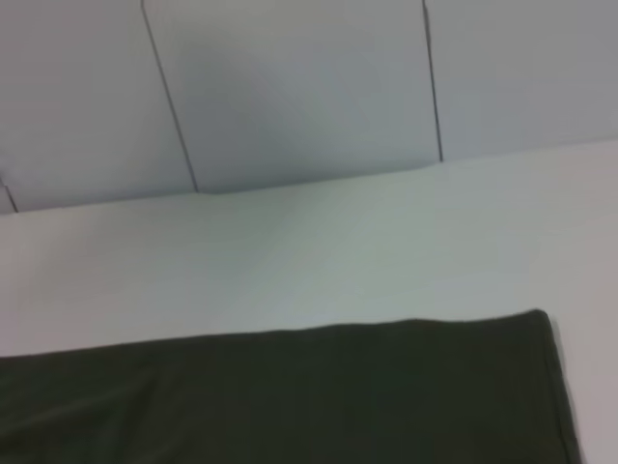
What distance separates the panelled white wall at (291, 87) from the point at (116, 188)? 369 millimetres
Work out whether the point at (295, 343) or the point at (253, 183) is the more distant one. The point at (253, 183)
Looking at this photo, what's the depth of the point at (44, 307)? 667 millimetres
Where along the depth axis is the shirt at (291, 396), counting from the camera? 427 millimetres
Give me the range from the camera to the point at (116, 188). 1000 millimetres
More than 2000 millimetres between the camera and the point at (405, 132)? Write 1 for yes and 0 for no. 0
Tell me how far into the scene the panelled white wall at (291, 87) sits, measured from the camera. 836 millimetres
